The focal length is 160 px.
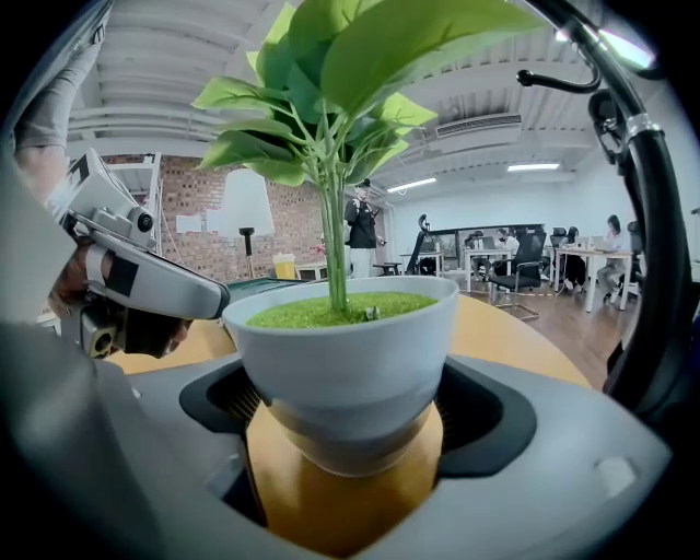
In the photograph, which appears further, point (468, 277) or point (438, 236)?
point (438, 236)

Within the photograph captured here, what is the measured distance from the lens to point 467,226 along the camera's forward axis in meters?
4.058

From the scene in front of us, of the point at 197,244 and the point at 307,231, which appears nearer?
the point at 197,244

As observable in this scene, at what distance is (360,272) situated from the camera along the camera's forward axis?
197.0 cm

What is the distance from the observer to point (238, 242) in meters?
2.075

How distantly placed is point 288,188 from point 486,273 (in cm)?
462.0

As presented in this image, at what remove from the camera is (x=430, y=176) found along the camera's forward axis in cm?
422.1

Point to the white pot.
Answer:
(345, 351)

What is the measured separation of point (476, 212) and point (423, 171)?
1874 millimetres

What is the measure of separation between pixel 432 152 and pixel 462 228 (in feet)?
8.302

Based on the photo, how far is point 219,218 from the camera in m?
1.829

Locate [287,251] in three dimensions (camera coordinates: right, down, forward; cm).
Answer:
(-103.9, -41.9, 272.5)

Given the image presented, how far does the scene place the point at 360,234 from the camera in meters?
1.915

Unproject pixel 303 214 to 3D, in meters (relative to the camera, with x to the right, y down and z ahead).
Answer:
(-0.837, -1.140, 2.970)

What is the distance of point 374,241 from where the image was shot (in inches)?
78.57

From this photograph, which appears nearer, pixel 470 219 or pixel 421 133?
pixel 421 133

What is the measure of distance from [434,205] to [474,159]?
5.573 ft

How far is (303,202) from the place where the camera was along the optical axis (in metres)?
2.956
